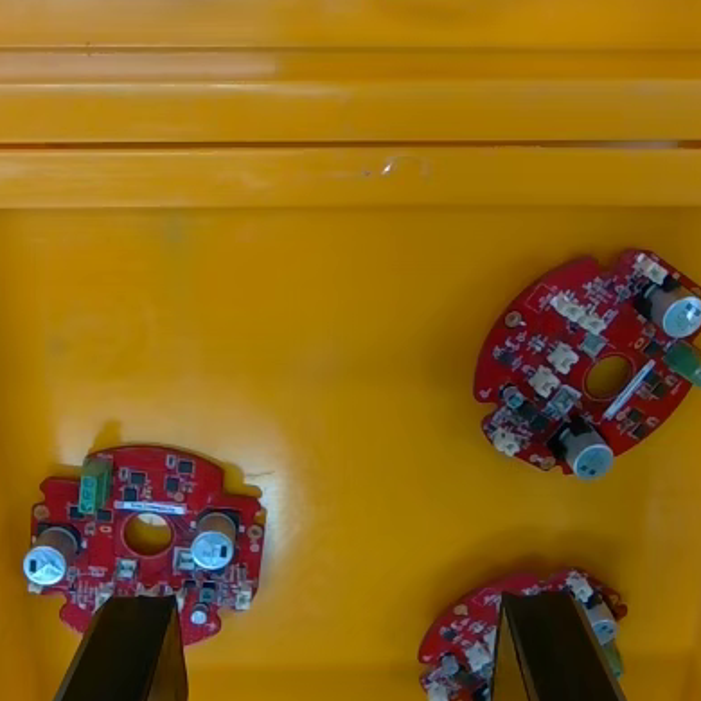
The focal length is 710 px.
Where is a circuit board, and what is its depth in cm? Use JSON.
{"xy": [177, 489], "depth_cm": 27.7}
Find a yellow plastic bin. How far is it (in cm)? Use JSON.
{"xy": [306, 225], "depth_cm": 24.6}
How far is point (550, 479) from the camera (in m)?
0.288
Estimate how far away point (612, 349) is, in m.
0.259
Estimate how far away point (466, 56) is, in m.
0.222
